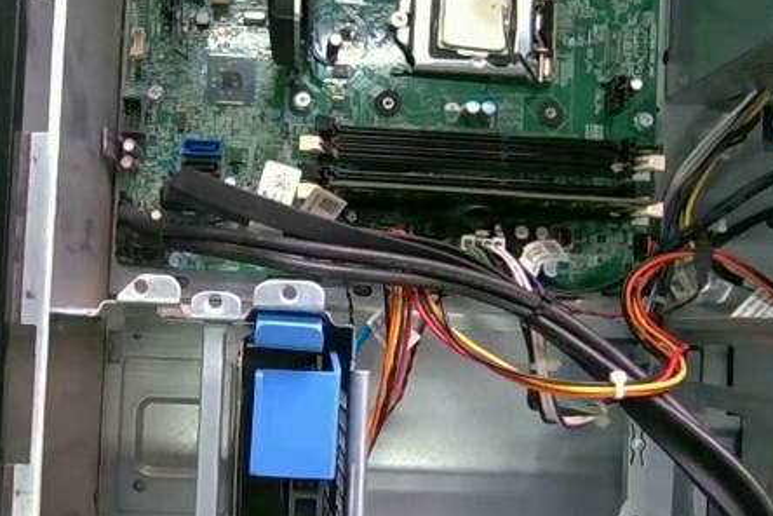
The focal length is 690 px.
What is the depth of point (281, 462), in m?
0.166
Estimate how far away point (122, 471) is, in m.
0.317
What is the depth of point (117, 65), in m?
0.304
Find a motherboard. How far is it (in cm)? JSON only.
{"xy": [415, 54], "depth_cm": 30.9}
